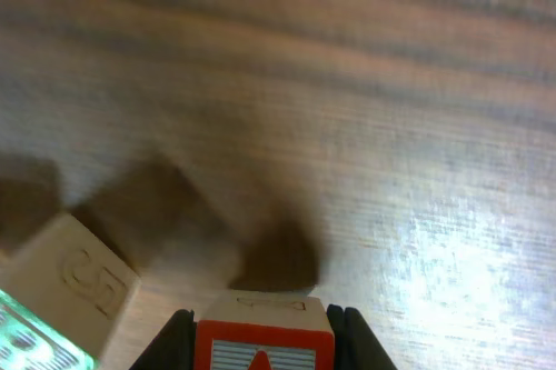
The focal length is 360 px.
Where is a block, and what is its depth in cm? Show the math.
Location: (30, 332)
Edge pixels: (0, 273), (94, 368)
Apparent span = sqrt((94 - 0)^2 + (368 - 273)^2) = 134 px
True span ≈ 3.1 cm
Distance from the camera = focal length * true span / apparent span = 360 * 3.1 / 134 = 8.3 cm
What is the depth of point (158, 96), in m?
0.084
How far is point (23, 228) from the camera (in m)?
0.104
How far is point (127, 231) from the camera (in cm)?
10.3
